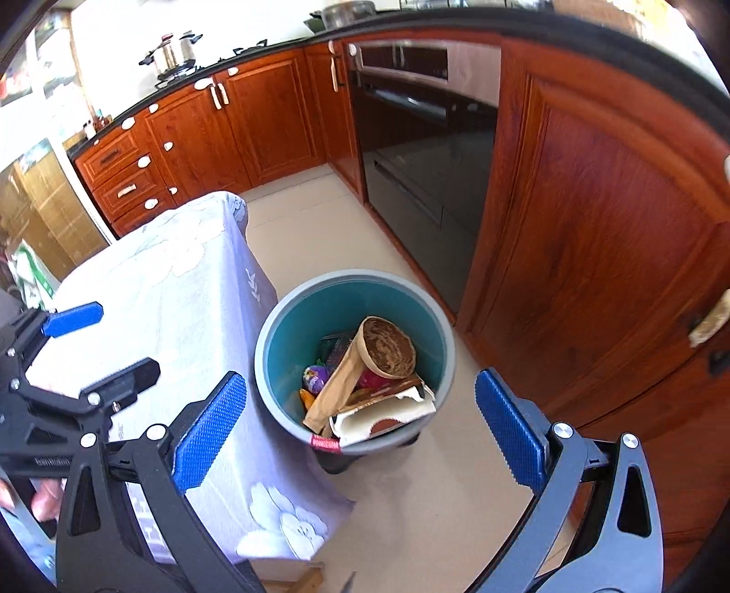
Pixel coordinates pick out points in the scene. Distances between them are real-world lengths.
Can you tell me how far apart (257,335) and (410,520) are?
54.3 centimetres

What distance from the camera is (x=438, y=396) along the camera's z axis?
0.269 metres

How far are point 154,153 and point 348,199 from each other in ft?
3.251

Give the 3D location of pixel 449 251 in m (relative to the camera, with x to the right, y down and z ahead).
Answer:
(0.195, -0.096, 0.599)

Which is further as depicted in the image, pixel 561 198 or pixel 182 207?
pixel 182 207

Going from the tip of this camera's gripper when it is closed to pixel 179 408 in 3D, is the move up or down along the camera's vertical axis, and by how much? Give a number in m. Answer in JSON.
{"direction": "down", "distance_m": 0.082}

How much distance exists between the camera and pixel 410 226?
2.484 feet

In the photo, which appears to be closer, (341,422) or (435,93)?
(341,422)

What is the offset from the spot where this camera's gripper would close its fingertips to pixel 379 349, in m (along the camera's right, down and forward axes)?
(0.027, 0.048, 0.291)

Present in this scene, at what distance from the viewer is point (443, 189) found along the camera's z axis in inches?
20.10

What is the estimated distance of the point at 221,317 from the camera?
30.3 centimetres

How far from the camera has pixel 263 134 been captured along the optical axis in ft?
3.685

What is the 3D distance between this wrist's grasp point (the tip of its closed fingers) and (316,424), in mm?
227

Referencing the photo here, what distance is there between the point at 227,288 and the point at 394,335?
0.843 feet

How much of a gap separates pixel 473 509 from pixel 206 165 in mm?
1645

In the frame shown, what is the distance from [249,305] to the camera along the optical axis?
0.434 metres

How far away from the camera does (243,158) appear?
46.07 inches

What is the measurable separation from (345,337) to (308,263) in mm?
617

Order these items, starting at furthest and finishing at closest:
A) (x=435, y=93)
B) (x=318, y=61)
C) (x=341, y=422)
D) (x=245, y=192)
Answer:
1. (x=245, y=192)
2. (x=318, y=61)
3. (x=435, y=93)
4. (x=341, y=422)

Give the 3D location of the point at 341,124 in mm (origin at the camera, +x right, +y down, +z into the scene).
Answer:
(-75, -637, 917)

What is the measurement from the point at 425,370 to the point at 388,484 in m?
0.376

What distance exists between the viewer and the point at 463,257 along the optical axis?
0.545 meters

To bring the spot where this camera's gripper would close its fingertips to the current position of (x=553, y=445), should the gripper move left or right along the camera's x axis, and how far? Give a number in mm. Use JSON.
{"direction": "right", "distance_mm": 55}

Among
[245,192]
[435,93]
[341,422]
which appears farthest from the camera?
[245,192]

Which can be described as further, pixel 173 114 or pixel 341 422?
pixel 173 114

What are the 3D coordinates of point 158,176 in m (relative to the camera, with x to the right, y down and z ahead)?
(-0.990, -0.573, 1.015)

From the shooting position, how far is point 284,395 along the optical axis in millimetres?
350
